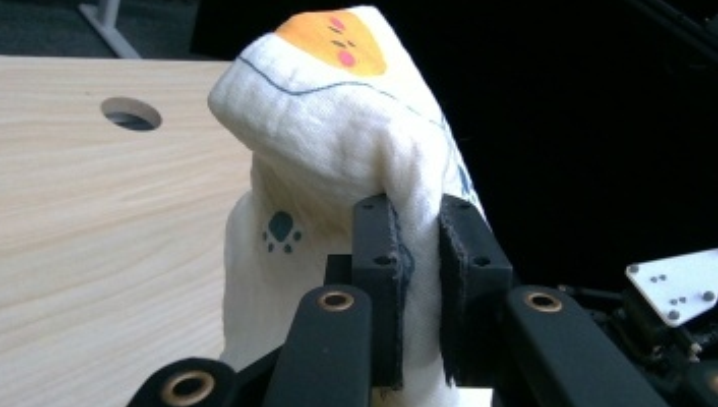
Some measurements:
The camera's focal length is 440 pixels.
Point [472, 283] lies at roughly 3 in from the camera.
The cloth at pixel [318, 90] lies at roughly 4 in from the camera.
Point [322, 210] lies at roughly 5 in from the camera.
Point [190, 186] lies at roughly 15 in from the camera.
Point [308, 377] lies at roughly 2 in from the camera.
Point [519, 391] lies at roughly 3 in from the camera.
